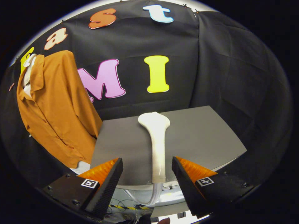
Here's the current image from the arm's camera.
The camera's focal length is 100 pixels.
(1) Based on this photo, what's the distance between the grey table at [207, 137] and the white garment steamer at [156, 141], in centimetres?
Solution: 17.8cm.
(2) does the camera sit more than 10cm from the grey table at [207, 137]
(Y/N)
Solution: Y.
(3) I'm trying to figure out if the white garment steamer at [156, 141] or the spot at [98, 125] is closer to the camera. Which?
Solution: The white garment steamer at [156, 141].
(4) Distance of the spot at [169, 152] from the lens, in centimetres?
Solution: 27.2cm.
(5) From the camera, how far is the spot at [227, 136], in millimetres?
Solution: 273mm.
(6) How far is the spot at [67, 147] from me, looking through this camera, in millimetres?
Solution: 306mm.
